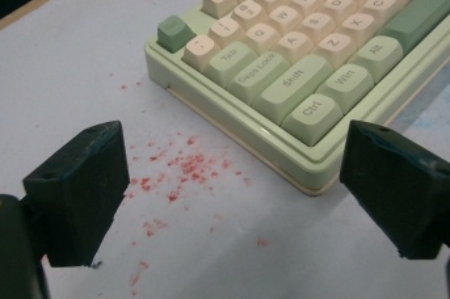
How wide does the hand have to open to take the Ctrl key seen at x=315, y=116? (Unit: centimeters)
2.2 cm
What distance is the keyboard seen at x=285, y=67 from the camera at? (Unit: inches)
5.7 in
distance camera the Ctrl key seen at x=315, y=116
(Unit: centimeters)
12.2 cm
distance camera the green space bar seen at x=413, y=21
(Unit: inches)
5.5 in
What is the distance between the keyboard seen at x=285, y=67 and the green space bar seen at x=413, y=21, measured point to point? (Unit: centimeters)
6.6 cm
